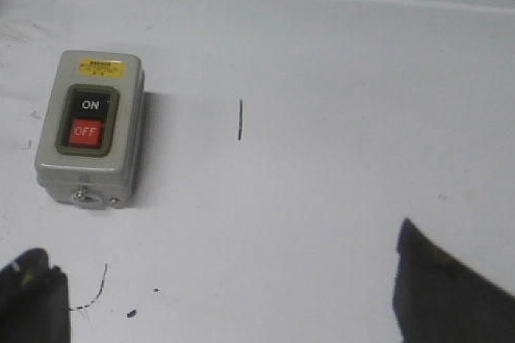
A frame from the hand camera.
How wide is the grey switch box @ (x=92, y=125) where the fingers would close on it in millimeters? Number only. 61
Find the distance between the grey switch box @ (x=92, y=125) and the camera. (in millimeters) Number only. 322
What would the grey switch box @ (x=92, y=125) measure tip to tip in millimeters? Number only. 106
